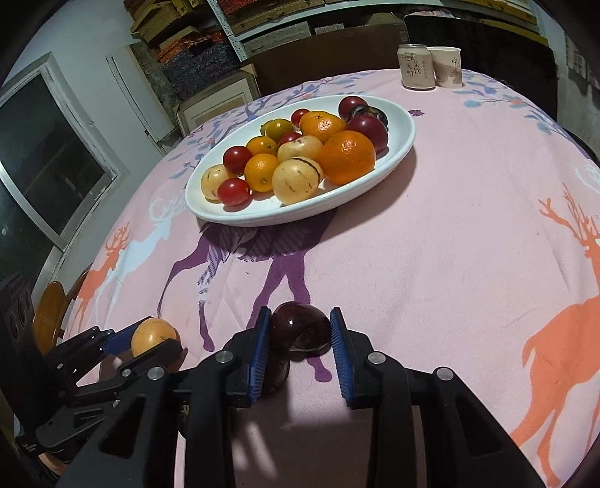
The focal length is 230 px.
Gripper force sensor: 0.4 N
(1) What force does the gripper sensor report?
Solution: 0.4 N
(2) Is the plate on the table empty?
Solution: No, it holds fruit.
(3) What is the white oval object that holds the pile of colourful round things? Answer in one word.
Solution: Plate
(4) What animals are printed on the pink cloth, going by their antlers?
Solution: Deer
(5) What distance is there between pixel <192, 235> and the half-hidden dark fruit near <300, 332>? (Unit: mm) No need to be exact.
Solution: My estimate is 178 mm.
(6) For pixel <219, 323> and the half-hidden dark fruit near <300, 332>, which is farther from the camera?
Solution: Pixel <219, 323> is deeper.
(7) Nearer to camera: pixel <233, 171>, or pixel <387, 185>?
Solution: The closer one is pixel <387, 185>.
